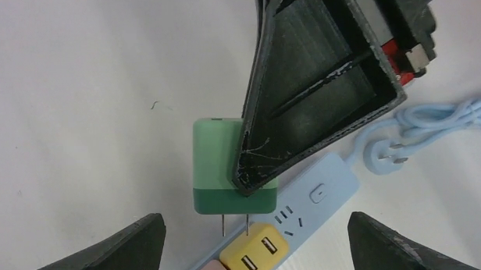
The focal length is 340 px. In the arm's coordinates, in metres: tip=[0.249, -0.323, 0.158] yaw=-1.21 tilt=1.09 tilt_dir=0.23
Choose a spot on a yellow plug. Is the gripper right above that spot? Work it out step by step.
Yellow plug: at (251, 255)
Going straight down, the gripper lands at: (215, 231)
Gap right in the image ≈ 0.015 m
Gap up in the image ≈ -0.019 m
Image right, in the arm's axes = (cos(yaw), sin(yaw)) = (cos(-1.21), sin(-1.21)) = (0.353, -0.936)
Image up, in the arm's axes = (-sin(yaw), cos(yaw)) = (0.936, 0.353)
Move = gap right × image right + gap up × image up = 0.015 × (0.353, -0.936) + (-0.019) × (0.936, 0.353) = (-0.012, -0.021) m
Target = tip + move = (0.249, -0.323) + (-0.012, -0.021) = (0.237, -0.344) m
Length of the move = √((-0.012)² + (-0.021)²) = 0.024 m
Lined up (within 0.02 m)? 0.024 ≥ 0.02, so no
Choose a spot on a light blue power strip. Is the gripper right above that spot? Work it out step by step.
Light blue power strip: at (320, 189)
Going straight down, the gripper lands at: (215, 231)
Gap right in the image ≈ 0.086 m
Gap up in the image ≈ 0.034 m
Image right, in the arm's axes = (cos(yaw), sin(yaw)) = (cos(-1.21), sin(-1.21)) = (0.353, -0.936)
Image up, in the arm's axes = (-sin(yaw), cos(yaw)) = (0.936, 0.353)
Move = gap right × image right + gap up × image up = 0.086 × (0.353, -0.936) + 0.034 × (0.936, 0.353) = (0.062, -0.068) m
Target = tip + move = (0.249, -0.323) + (0.062, -0.068) = (0.311, -0.391) m
Length of the move = √(0.062² + (-0.068)²) = 0.092 m
Lined up (within 0.02 m)? 0.092 ≥ 0.02, so no
